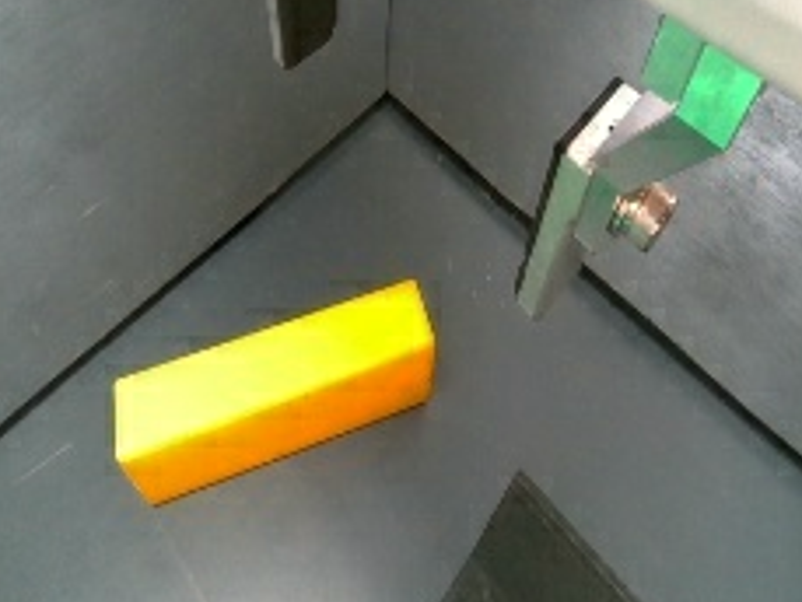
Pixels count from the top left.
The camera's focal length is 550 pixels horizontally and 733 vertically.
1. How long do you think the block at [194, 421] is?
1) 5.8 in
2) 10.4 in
1
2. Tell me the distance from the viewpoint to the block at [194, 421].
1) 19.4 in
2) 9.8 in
2
